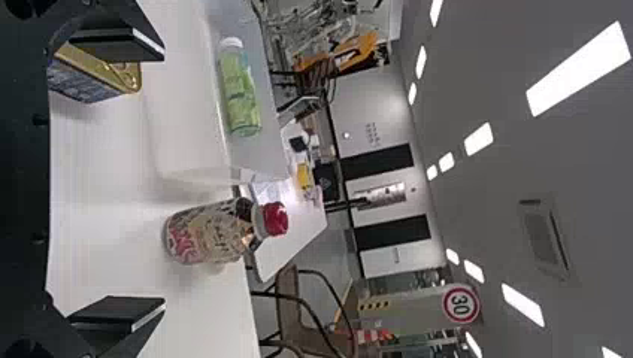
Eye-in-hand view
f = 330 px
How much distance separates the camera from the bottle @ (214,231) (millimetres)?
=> 345 mm
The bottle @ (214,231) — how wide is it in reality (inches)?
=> 2.7 in
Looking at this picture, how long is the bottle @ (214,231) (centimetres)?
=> 13.5 cm
